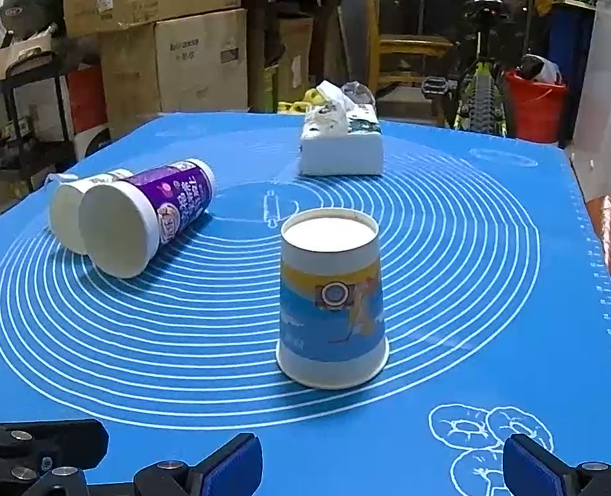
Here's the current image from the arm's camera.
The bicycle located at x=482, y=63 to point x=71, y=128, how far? ~114.6 cm
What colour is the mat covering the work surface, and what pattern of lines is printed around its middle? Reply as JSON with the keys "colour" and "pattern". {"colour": "blue", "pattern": "concentric white circles"}
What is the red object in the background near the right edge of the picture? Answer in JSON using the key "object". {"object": "bucket"}
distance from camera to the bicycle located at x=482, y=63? ~118.0 cm
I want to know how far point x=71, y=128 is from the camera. ~127.1 cm
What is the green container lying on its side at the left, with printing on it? It's purple and white, not green; it looks like a paper cup.
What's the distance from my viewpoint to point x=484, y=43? ~115.5 cm
